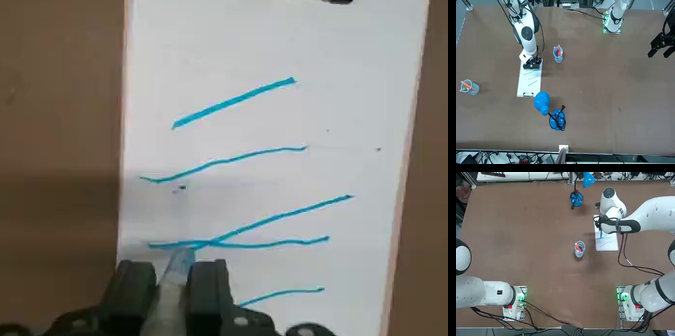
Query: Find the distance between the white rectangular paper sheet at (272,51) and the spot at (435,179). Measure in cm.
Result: About 17.2 centimetres
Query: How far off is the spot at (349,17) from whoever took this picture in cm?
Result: About 27.4 centimetres
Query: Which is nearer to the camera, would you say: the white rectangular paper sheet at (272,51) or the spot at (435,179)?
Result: The white rectangular paper sheet at (272,51)
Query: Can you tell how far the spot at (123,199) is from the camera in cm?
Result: About 26.0 centimetres
